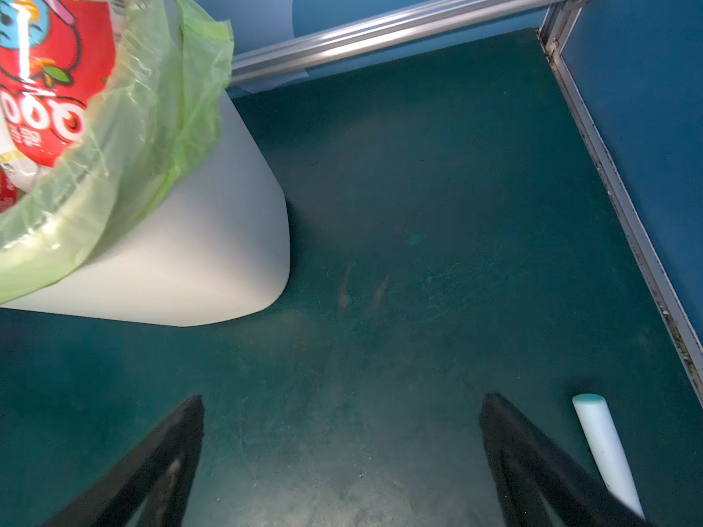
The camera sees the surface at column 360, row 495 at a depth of 33 centimeters.
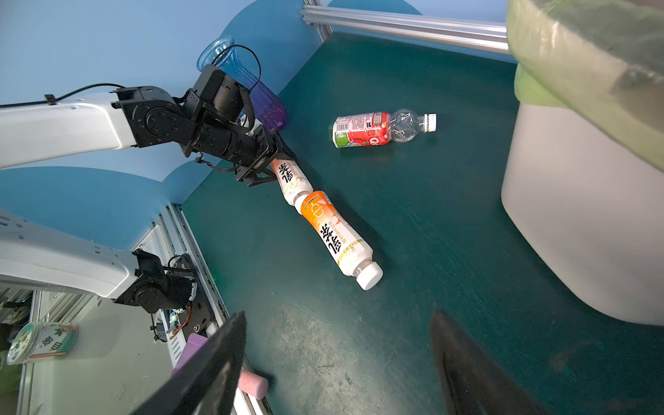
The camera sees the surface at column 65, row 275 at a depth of 33 centimeters.
